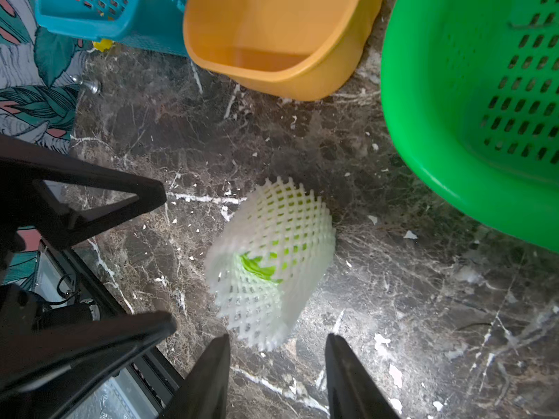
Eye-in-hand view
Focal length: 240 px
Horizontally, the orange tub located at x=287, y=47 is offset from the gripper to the right.
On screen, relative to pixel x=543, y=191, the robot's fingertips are lower.
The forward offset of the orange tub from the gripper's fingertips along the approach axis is 21.1cm.
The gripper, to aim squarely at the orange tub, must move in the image up.
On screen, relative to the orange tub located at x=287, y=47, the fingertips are lower.
